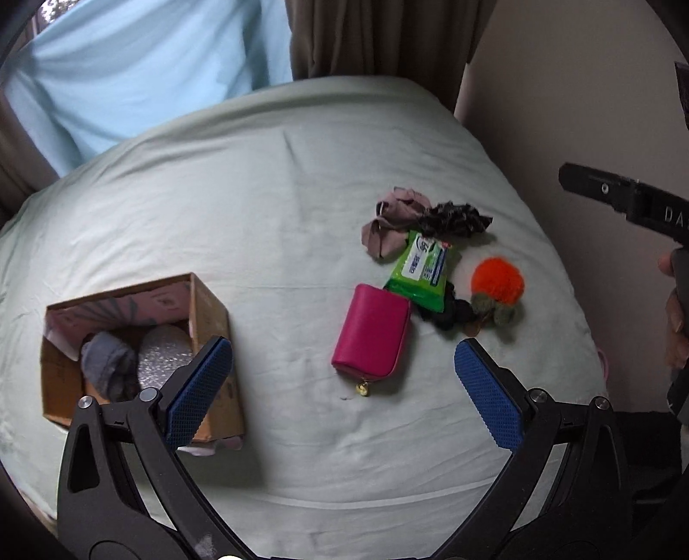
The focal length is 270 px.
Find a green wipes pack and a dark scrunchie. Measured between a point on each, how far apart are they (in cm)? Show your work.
Green wipes pack: pixel (424, 269), depth ≈ 30.9 cm
Dark scrunchie: pixel (454, 220), depth ≈ 34.6 cm
Gap in the image plane ≈ 9.1 cm
Depth gap = 34.6 - 30.9 = 3.7 cm
Straight-line distance = √(gap in the image plane² + depth gap²) = √(9.1² + 3.7²) = 9.8 cm
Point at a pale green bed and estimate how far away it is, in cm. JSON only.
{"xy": [259, 194], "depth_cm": 41.8}
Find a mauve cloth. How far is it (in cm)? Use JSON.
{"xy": [390, 224], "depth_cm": 35.6}
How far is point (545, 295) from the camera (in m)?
0.316
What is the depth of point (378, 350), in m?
0.261
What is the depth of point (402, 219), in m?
0.359
